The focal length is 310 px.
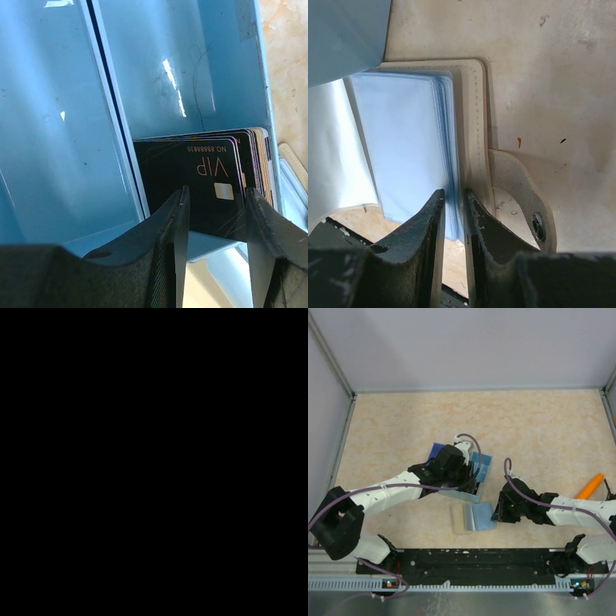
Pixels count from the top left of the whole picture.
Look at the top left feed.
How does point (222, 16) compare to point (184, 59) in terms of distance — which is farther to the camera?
point (184, 59)

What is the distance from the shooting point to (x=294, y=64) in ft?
0.72

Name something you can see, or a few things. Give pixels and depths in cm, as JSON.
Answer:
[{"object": "blue tray", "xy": [18, 128], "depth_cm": 20.1}]

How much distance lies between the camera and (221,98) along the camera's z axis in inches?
7.96

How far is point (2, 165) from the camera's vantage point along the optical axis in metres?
0.20

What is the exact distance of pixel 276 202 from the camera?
148 mm

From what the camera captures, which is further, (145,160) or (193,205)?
(145,160)

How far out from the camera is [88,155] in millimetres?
209

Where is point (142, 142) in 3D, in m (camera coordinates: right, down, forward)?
(-0.005, -0.007, 0.184)

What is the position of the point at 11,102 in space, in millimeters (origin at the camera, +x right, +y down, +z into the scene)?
(-81, -30, 198)

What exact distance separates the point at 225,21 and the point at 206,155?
0.08 m

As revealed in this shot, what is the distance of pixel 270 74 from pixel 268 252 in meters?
0.18

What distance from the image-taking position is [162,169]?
177 millimetres

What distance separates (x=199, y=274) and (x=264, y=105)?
0.14 m

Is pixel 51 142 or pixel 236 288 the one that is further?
pixel 236 288

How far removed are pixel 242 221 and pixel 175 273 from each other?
61 millimetres

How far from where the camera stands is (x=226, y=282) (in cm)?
22.8

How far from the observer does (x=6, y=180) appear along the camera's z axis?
0.673 ft
